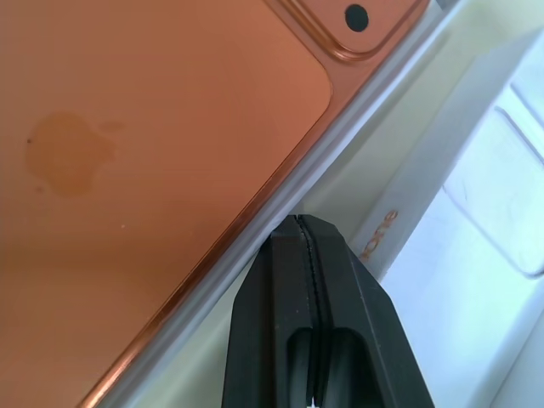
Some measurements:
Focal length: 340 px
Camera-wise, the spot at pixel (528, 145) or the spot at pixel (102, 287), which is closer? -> The spot at pixel (102, 287).
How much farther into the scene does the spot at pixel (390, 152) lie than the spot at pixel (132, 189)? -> Approx. 3.6 centimeters.
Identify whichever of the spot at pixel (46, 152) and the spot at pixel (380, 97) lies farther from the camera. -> The spot at pixel (380, 97).
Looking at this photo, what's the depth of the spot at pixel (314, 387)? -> Approx. 6.3 centimeters.
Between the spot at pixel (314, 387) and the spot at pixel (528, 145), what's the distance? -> Approx. 12.1 centimeters.
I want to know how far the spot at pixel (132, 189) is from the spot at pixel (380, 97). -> Approx. 7.0 centimeters.
